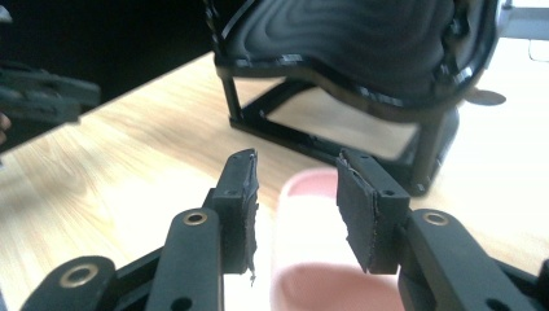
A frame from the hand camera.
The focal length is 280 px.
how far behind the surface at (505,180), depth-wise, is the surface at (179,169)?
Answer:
That's about 8.2 centimetres.
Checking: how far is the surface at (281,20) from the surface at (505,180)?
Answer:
Approximately 29.0 centimetres.
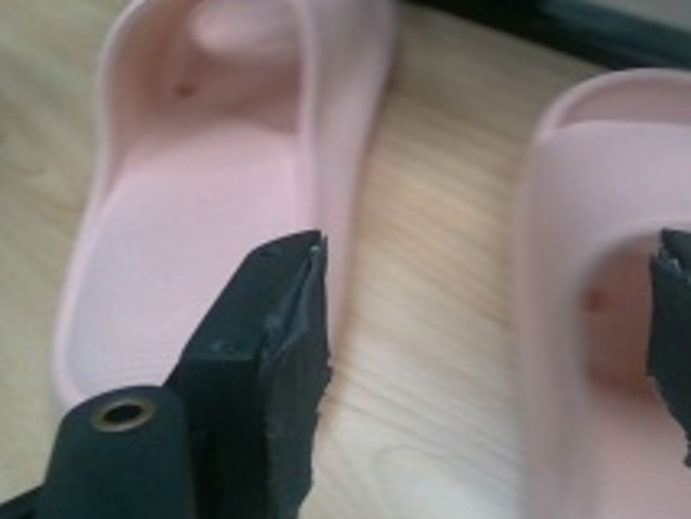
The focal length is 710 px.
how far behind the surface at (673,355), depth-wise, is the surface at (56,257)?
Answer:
That's about 19.3 centimetres.
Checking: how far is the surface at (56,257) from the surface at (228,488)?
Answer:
Approximately 23.1 centimetres.
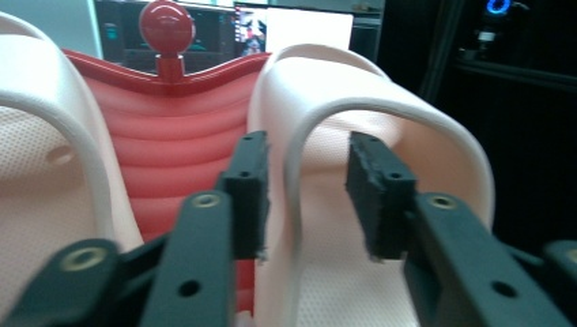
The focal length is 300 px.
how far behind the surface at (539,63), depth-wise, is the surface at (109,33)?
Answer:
That's about 29.1 centimetres.
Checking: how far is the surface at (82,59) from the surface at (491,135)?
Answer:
Approximately 128.0 centimetres.
